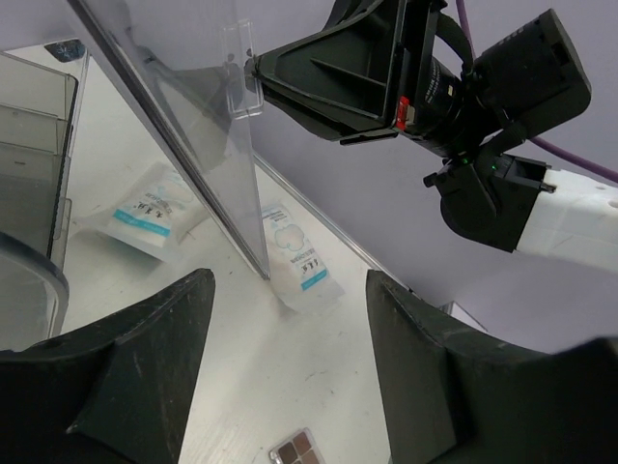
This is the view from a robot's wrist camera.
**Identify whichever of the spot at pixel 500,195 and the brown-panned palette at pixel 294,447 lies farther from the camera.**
the brown-panned palette at pixel 294,447

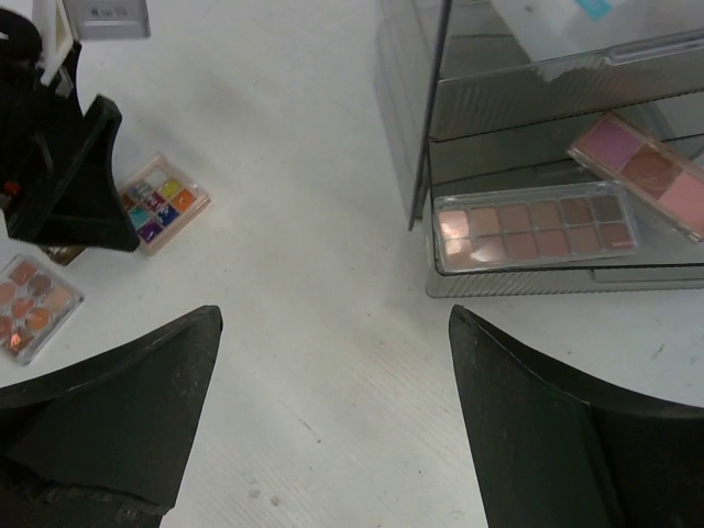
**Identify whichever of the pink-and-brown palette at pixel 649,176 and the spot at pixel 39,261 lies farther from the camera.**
the spot at pixel 39,261

